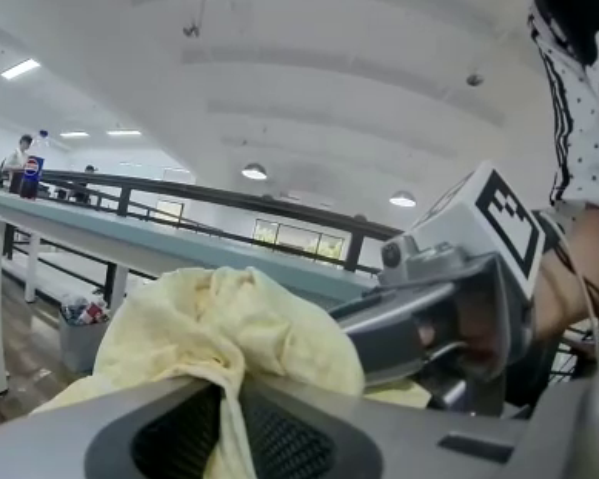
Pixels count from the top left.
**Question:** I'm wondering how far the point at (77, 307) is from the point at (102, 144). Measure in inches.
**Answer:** 245.2 inches

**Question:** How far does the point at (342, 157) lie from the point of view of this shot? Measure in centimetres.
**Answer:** 587.8 centimetres

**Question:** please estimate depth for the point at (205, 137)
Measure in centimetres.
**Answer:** 506.6 centimetres

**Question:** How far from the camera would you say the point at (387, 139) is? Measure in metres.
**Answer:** 4.941 metres

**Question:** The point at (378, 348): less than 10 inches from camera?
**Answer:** Yes

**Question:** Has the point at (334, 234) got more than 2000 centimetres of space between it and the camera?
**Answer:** No

